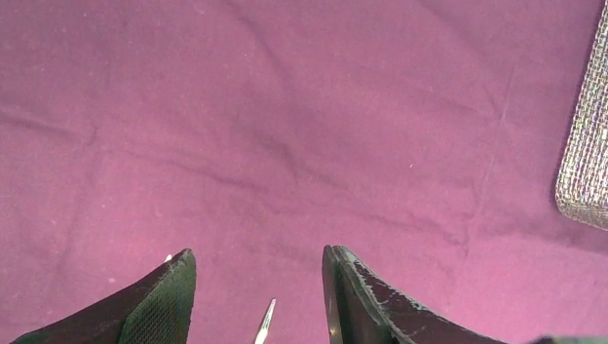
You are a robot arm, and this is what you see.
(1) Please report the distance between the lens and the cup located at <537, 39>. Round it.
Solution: no cup in this image
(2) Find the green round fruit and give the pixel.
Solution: not in this picture
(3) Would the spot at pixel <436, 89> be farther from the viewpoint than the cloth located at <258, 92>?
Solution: yes
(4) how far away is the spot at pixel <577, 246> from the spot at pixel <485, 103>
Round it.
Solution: 7 inches
